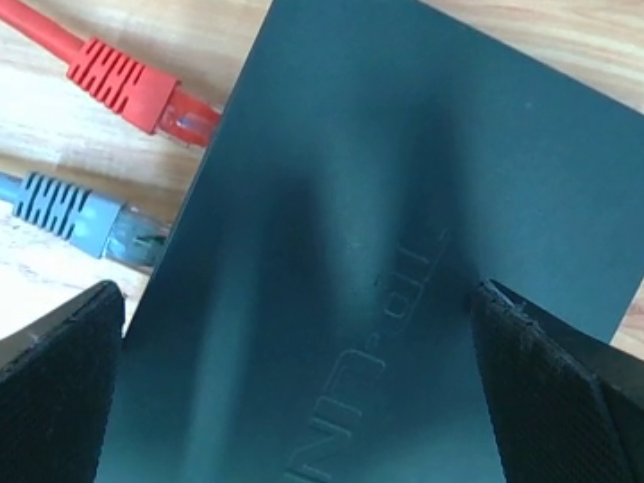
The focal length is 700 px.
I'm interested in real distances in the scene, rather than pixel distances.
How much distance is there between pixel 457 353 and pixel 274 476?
0.048m

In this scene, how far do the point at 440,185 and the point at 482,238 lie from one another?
0.049 ft

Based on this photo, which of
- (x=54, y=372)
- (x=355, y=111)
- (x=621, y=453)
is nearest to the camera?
(x=621, y=453)

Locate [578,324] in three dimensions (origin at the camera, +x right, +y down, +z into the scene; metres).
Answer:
(0.057, 0.018, 0.155)

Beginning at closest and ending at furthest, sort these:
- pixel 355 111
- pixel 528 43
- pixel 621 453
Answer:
pixel 621 453 → pixel 355 111 → pixel 528 43

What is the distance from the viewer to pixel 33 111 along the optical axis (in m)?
0.159

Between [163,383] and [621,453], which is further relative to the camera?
[163,383]

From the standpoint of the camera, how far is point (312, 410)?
0.152 metres

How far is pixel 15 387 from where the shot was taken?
9.3 cm

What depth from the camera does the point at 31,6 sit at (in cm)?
15.5

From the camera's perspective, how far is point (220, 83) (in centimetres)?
16.2

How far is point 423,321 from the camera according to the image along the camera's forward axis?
0.497 feet

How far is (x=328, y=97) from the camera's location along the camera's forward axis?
14.1 centimetres

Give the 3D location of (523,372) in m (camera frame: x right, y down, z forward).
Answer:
(0.035, 0.023, 0.121)

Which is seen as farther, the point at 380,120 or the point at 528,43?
the point at 528,43

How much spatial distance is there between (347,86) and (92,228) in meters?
0.063

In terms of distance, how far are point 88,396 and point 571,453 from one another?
0.082 metres

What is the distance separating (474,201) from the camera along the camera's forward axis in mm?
147

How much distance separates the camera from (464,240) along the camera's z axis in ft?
0.489

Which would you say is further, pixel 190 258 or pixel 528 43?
pixel 528 43

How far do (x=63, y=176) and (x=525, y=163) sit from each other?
10.5 cm

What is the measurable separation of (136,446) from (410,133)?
0.088 metres

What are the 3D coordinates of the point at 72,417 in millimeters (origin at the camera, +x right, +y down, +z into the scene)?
(-42, 30, 117)
